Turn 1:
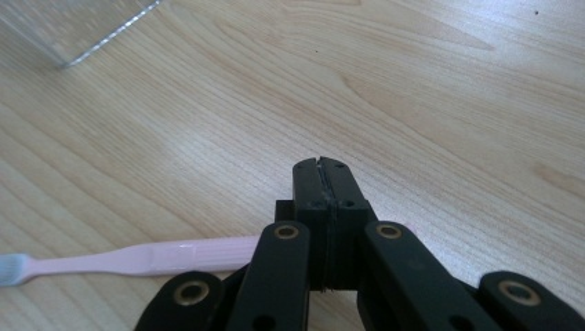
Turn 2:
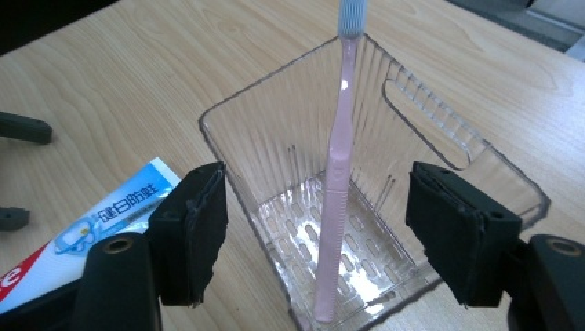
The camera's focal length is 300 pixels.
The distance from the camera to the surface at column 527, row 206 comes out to 9.9 centimeters.
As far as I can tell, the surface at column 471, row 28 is 31.1 centimeters from the camera.
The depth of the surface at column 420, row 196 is 9.2 centimeters.
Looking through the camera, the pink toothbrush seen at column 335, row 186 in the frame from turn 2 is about 15.2 centimeters away.
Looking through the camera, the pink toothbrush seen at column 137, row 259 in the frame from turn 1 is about 12.5 centimeters away.
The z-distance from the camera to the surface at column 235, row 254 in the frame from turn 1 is 12.2 centimeters.
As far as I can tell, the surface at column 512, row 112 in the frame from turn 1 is 13.5 centimeters from the camera.
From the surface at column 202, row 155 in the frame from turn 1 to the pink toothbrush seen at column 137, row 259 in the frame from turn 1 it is 5.2 centimeters.
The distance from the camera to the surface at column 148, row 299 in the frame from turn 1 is 11.9 centimeters.
